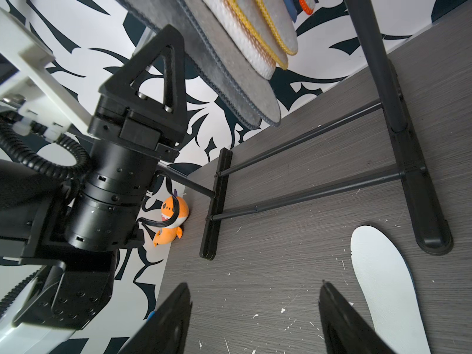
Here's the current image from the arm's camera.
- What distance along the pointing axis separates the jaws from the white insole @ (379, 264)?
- The white insole @ (379, 264) is 6 in ahead.
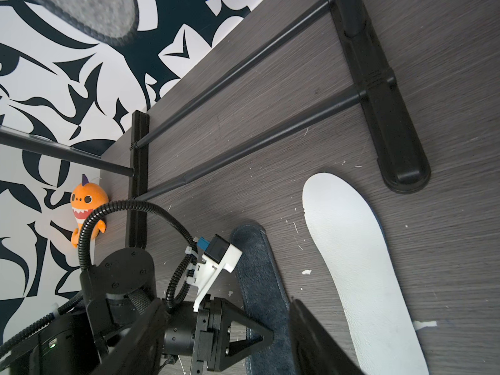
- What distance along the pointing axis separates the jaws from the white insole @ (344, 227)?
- The white insole @ (344, 227) is 6 in ahead.
